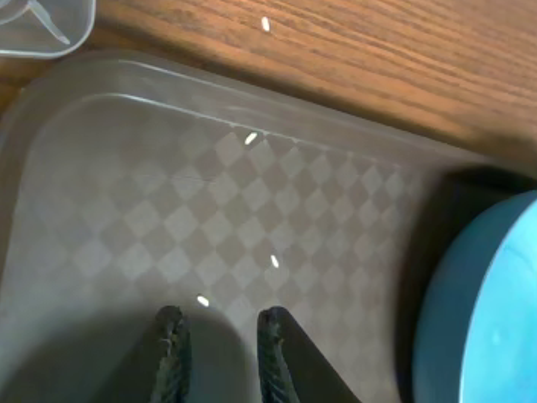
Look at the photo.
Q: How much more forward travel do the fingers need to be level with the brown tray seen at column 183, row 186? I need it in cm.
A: roughly 11.2 centimetres
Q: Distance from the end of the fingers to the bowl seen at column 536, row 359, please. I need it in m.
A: roughly 0.334 metres
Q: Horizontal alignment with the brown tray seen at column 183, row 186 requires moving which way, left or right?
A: left
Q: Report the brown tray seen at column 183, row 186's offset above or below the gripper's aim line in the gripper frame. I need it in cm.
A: down: 3.1 centimetres
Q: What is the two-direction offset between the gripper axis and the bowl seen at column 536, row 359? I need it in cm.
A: right: 21.4 centimetres / down: 19.6 centimetres
